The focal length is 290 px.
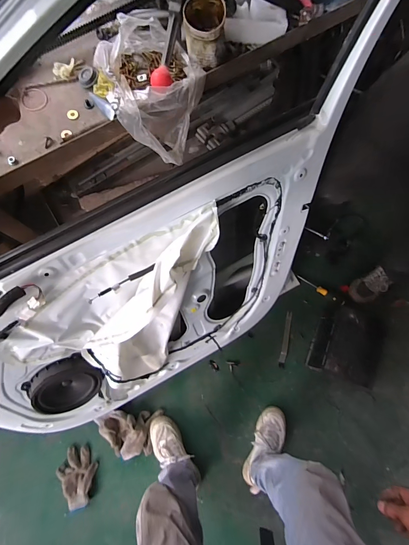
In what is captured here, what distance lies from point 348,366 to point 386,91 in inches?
31.05

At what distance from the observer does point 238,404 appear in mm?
1094

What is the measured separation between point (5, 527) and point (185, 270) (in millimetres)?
1189

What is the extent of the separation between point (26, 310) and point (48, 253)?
12.2cm

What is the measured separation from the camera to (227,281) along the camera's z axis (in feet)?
3.082

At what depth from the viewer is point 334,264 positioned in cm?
123.4

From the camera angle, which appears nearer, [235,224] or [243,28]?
[243,28]

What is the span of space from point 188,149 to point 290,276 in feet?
2.113

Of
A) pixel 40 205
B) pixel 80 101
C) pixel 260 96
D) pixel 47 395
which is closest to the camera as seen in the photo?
pixel 80 101

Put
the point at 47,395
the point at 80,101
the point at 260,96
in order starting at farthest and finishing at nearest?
the point at 260,96 > the point at 47,395 > the point at 80,101

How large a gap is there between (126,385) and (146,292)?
0.274 meters

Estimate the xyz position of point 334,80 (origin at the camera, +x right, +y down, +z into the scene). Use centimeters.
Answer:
(24.4, -35.9, 54.1)

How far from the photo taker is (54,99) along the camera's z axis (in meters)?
0.483

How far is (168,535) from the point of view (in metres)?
0.554

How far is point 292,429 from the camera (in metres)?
1.126

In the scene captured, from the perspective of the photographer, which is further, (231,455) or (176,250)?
(231,455)

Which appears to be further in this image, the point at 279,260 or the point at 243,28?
the point at 279,260

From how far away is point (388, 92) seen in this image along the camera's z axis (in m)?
0.572

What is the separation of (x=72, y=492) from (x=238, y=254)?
1008 millimetres

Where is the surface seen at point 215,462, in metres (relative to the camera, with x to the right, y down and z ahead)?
(0.043, 0.718, 1.093)

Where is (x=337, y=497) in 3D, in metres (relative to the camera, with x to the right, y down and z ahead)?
(0.275, 0.464, 0.595)

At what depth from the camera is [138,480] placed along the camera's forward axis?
1034mm

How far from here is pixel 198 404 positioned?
1.089 m
